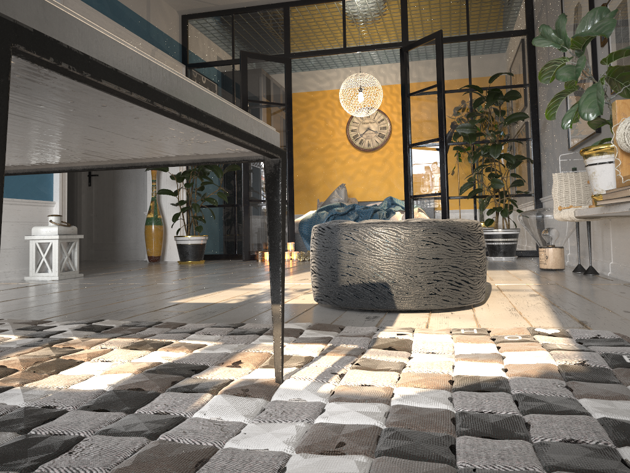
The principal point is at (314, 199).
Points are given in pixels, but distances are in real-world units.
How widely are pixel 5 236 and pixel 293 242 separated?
303cm

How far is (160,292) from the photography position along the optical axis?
9.53ft

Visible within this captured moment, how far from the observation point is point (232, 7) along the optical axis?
6.48 m

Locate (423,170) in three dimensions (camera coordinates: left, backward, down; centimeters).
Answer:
(-114, -571, -30)

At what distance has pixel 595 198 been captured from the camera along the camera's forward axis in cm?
249

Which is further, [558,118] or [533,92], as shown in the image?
[533,92]

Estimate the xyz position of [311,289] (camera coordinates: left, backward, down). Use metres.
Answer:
(0.02, -2.92, 0.48)

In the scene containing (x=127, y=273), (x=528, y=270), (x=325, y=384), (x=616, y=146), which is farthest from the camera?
(x=127, y=273)

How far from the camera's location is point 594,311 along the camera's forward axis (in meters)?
1.94

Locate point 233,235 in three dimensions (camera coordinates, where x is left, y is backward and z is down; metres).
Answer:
(0.96, -6.39, 0.43)

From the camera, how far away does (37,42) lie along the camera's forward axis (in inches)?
16.5

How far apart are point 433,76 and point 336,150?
3.42 metres

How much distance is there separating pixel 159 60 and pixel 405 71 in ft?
8.98

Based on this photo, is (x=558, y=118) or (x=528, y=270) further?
(x=558, y=118)

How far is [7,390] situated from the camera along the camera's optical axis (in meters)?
1.05

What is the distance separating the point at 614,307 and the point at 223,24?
5.62 m

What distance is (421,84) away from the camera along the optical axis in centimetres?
575

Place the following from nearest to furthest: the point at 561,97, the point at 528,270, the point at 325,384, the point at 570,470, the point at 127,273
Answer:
the point at 570,470 → the point at 325,384 → the point at 561,97 → the point at 528,270 → the point at 127,273

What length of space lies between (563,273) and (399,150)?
17.1 feet

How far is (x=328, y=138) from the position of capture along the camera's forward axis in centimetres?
892

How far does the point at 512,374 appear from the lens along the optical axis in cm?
106

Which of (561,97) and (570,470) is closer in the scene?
(570,470)

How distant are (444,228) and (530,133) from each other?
4.14 m
